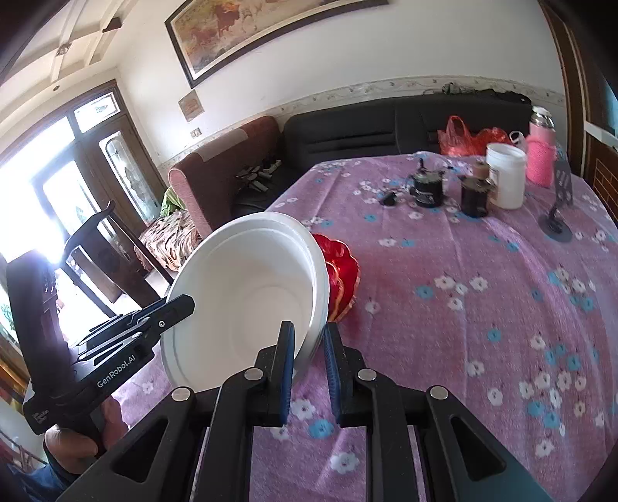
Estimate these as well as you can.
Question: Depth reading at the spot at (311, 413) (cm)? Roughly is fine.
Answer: 21 cm

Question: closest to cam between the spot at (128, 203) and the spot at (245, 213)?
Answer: the spot at (245, 213)

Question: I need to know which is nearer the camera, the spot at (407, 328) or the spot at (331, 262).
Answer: the spot at (407, 328)

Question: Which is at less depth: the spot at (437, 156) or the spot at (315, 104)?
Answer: the spot at (437, 156)

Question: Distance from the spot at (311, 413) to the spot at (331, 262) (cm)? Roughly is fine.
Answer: 19 cm

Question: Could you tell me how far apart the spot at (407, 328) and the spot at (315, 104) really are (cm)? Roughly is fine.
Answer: 181 cm

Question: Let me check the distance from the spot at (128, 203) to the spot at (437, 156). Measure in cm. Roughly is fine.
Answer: 328 cm

